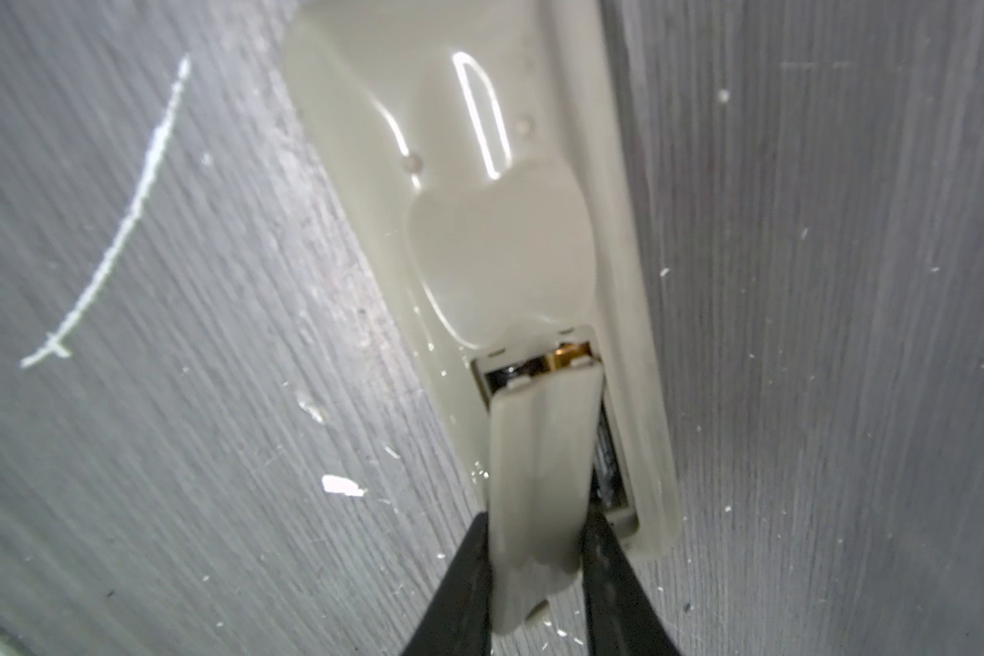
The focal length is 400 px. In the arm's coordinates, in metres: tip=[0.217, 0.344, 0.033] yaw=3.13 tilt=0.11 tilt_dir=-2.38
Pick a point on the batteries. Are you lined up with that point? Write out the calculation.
Batteries: at (605, 456)
Going straight down, the gripper lands at: (537, 532)
Error right in the image ~ 0.015 m
Error up in the image ~ 0.020 m
Image right, in the arm's axes = (cos(yaw), sin(yaw)) = (cos(3.13), sin(3.13)) = (-1.000, 0.012)
Image up, in the arm's axes = (-sin(yaw), cos(yaw)) = (-0.012, -1.000)
Move = error right * image right + error up * image up = 0.015 * (-1.000, 0.012) + 0.020 * (-0.012, -1.000) = (-0.015, -0.020) m
New position = tip + move = (0.217, 0.344) + (-0.015, -0.020) = (0.202, 0.324) m
Distance to move = sqrt((-0.015)**2 + (-0.020)**2) = 0.025 m
Lined up (within 0.02 m)? 0.025 >= 0.02, so no
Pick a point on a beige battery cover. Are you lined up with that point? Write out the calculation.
Beige battery cover: at (540, 449)
Going straight down, the gripper lands at: (537, 532)
Error right in the image ~ 0.000 m
Error up in the image ~ 0.029 m
Image right, in the arm's axes = (cos(yaw), sin(yaw)) = (cos(3.13), sin(3.13)) = (-1.000, 0.012)
Image up, in the arm's axes = (-sin(yaw), cos(yaw)) = (-0.012, -1.000)
Move = error right * image right + error up * image up = 0.000 * (-1.000, 0.012) + 0.029 * (-0.012, -1.000) = (0.000, -0.029) m
New position = tip + move = (0.217, 0.344) + (0.000, -0.029) = (0.217, 0.315) m
Distance to move = sqrt(0.000**2 + (-0.029)**2) = 0.029 m
Lined up (within 0.02 m)? 0.029 >= 0.02, so no
